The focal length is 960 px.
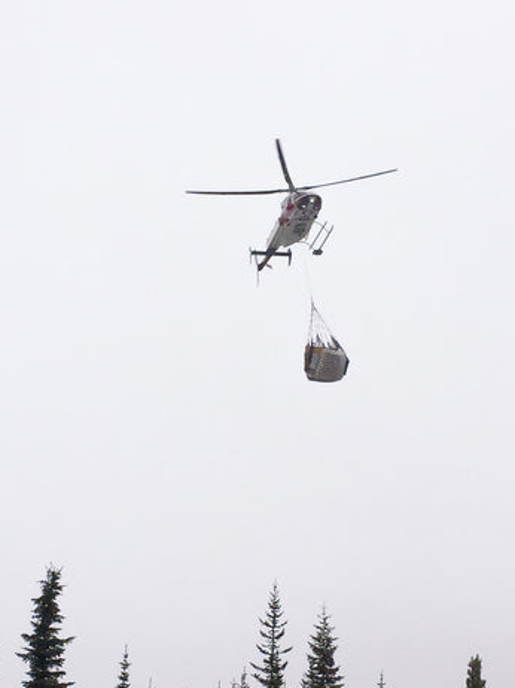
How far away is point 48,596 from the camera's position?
48.8m

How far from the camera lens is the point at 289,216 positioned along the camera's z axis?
42.2 metres

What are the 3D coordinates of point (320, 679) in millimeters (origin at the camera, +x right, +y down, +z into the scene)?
(4328, 22936, 65037)

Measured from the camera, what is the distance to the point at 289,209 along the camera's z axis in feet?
138

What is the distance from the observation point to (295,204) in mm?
42059

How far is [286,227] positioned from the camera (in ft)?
140

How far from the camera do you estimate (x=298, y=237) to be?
43202 millimetres

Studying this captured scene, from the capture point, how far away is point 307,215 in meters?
42.4

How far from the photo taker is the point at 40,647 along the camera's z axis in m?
48.6

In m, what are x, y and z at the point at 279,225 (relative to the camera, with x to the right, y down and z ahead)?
(0.95, -5.22, 42.60)

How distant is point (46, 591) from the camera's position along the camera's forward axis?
160ft
